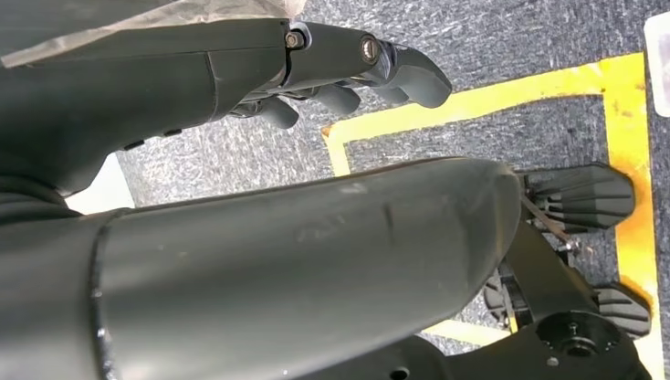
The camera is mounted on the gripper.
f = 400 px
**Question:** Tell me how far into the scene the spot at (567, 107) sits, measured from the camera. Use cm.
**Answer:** 50.3 cm

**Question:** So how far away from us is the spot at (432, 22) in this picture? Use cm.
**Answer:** 55.7 cm

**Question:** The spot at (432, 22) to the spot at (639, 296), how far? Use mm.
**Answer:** 470 mm

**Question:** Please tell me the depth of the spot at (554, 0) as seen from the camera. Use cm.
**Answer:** 47.2 cm

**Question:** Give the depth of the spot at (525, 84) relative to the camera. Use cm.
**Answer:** 52.0 cm

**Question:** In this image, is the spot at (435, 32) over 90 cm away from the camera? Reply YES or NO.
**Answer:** NO

